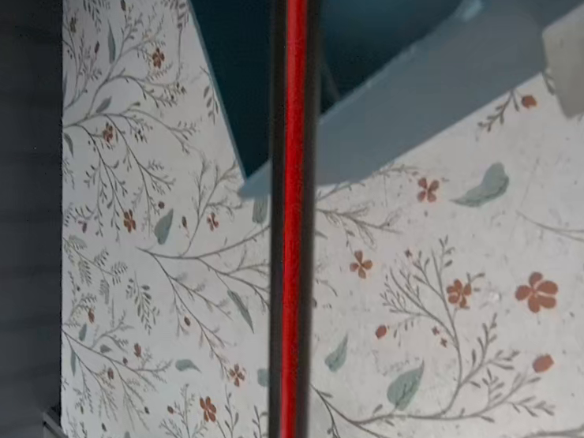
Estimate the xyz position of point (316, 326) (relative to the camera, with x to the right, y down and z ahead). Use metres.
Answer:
(0.015, 0.062, 0.319)

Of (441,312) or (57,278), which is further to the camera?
(57,278)

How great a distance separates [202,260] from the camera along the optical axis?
1.289ft

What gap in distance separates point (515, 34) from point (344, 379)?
0.722 feet

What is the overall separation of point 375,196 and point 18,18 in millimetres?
430

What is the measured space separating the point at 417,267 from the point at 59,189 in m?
0.449

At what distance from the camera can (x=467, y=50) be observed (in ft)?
0.412

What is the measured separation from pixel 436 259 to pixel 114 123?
31.3 cm

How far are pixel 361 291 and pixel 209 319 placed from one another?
142 mm

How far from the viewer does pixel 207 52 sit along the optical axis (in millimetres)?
173

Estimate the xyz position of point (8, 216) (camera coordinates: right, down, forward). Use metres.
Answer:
(-0.292, 0.000, 0.549)

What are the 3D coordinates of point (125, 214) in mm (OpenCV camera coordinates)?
(-143, -2, 459)

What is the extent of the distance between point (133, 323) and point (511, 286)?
331 millimetres

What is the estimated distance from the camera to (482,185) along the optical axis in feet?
0.811

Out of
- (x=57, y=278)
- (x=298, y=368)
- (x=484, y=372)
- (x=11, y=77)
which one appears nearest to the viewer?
(x=298, y=368)

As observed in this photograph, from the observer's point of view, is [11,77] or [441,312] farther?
[11,77]

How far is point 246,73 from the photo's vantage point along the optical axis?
0.600ft

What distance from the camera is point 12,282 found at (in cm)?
56.0

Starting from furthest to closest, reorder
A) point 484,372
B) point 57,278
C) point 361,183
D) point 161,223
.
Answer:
point 57,278 → point 161,223 → point 361,183 → point 484,372

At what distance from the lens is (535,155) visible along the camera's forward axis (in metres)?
0.231

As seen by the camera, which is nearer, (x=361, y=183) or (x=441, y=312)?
(x=441, y=312)

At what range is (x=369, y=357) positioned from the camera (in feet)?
0.958

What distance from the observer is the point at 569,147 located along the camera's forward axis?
22.2 cm
